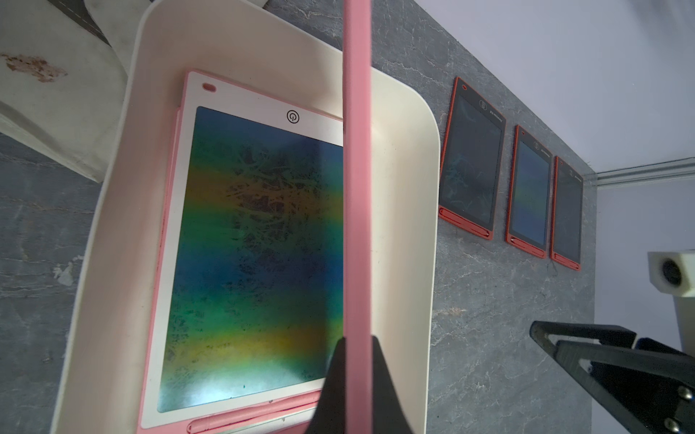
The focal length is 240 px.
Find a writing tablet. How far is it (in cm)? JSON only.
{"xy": [568, 192], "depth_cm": 57.7}
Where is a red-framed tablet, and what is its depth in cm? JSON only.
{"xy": [474, 137], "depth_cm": 41.1}
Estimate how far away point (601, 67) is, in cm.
42.2
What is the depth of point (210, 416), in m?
0.202
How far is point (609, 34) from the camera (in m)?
0.374
